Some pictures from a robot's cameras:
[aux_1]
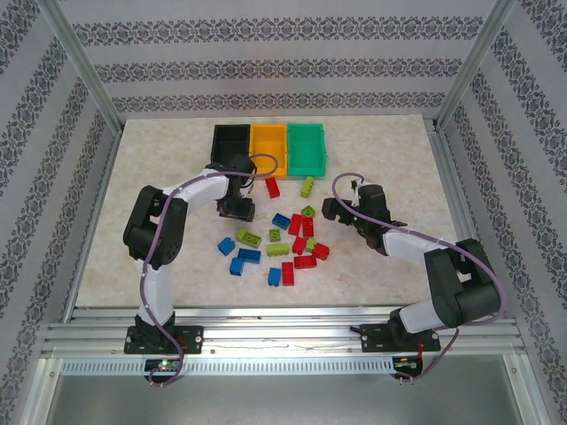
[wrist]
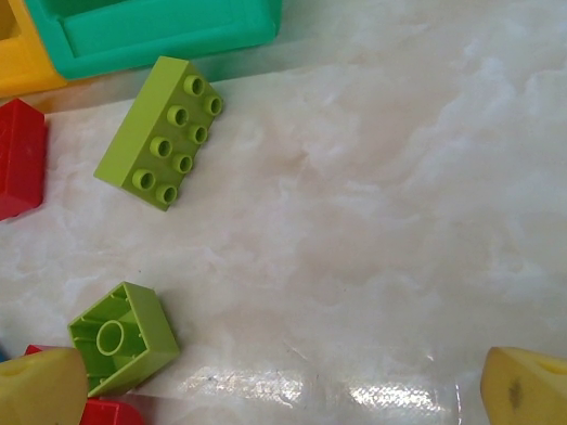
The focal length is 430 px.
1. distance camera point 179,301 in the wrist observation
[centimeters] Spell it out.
eighteen centimetres
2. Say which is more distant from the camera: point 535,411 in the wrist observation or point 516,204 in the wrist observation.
point 516,204 in the wrist observation
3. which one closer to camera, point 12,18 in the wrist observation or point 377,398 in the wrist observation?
point 377,398 in the wrist observation
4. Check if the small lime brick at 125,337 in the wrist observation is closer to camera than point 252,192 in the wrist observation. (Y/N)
Y
